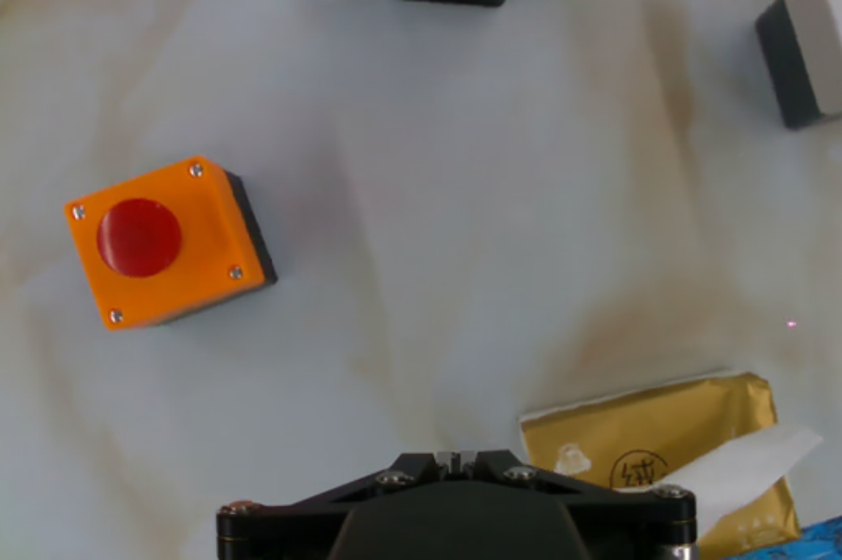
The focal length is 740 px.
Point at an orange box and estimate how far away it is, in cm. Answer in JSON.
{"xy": [169, 243], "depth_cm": 36.7}
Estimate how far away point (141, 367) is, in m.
0.448
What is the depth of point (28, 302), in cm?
44.8
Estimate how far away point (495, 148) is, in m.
0.453
